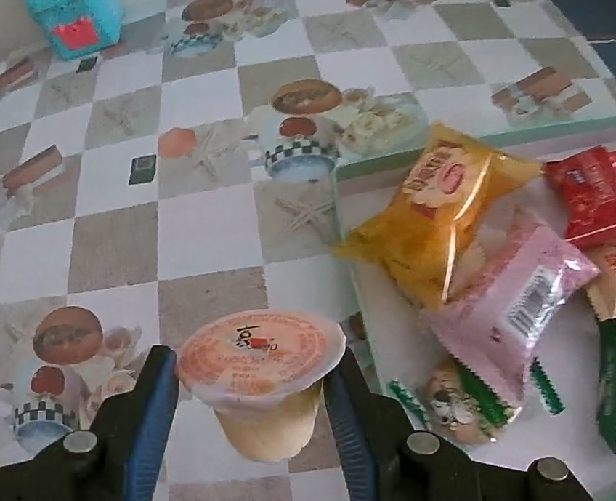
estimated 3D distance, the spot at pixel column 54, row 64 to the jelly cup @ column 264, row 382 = 43.9 cm
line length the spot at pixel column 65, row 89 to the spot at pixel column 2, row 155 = 8.8 cm
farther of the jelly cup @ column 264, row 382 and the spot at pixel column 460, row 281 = The spot at pixel column 460, row 281
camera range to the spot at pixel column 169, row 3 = 40.9 cm
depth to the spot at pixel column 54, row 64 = 38.2 cm
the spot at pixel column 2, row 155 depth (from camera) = 32.6 cm
